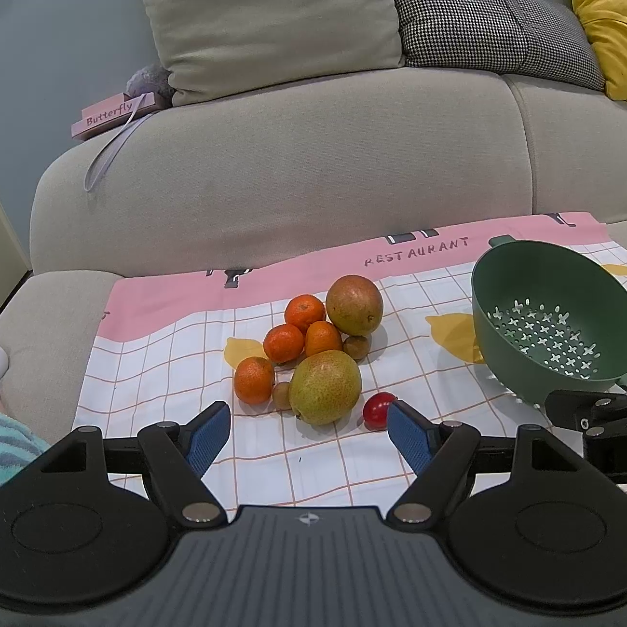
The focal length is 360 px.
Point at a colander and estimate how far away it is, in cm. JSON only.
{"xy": [556, 323], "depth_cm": 35.7}
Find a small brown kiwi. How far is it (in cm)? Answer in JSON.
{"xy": [355, 345], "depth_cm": 36.6}
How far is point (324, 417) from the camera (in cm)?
30.1
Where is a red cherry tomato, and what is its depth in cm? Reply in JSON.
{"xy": [374, 412], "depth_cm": 30.4}
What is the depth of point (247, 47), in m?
0.454
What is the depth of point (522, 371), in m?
0.251
